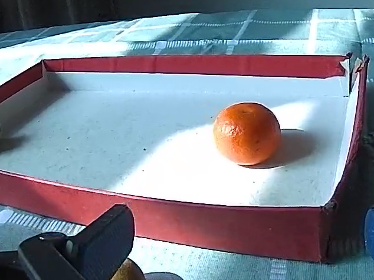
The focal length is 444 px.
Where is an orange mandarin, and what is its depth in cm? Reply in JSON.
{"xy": [246, 133], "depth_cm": 27.0}
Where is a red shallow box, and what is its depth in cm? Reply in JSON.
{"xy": [161, 210], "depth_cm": 20.8}
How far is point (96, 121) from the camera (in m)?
0.36
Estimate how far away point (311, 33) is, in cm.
53.5
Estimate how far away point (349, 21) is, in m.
0.57
